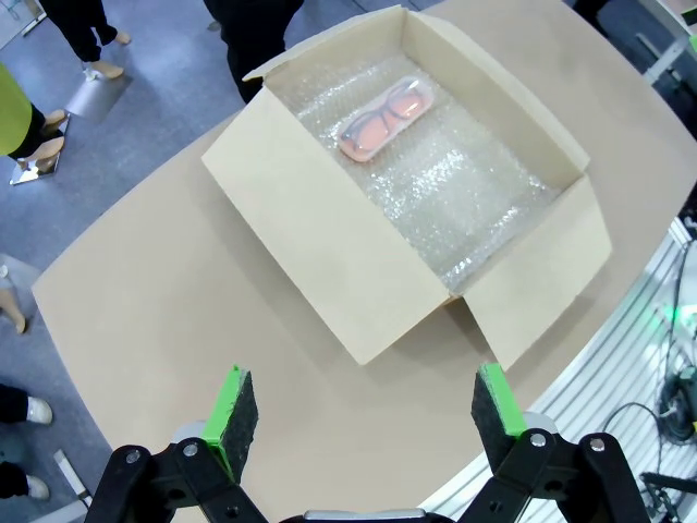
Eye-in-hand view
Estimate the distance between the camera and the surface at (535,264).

roughly 418 mm

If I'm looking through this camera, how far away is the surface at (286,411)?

roughly 464 mm

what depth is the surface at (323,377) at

roughly 475 mm

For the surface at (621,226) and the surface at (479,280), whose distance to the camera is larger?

the surface at (621,226)

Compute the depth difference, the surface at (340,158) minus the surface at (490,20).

roughly -91 mm

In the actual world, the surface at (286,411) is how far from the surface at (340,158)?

roughly 342 mm

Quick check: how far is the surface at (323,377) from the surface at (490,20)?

roughly 700 mm

